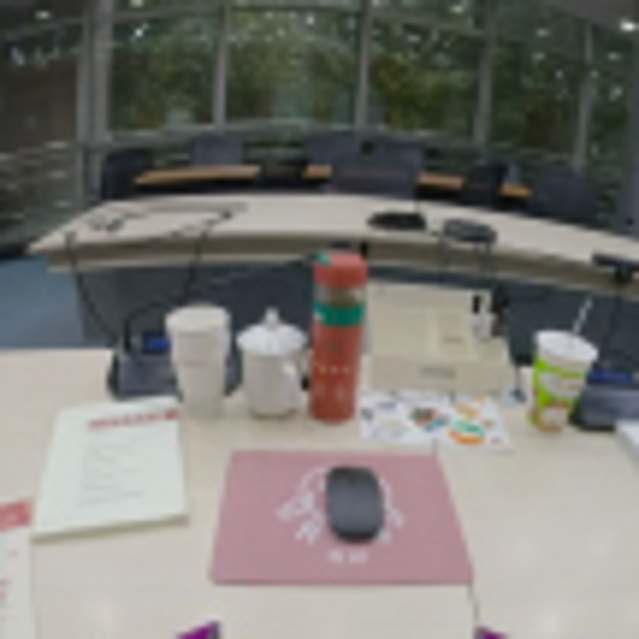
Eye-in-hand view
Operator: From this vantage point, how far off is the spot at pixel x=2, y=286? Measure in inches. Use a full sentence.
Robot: The spot at pixel x=2, y=286 lies at roughly 143.7 in from the camera.
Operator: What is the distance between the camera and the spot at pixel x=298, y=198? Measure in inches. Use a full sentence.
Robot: The spot at pixel x=298, y=198 appears at a camera distance of 97.2 in.
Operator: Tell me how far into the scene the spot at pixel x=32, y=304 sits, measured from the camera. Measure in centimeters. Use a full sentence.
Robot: The camera is separated from the spot at pixel x=32, y=304 by 318.6 cm.
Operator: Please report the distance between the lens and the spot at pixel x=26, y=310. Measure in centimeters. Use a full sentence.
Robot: From where the picture was taken, the spot at pixel x=26, y=310 is about 308.5 cm away.
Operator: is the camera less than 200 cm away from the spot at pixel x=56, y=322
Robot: Nope.
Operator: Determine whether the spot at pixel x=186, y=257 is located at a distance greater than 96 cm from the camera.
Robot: Yep.
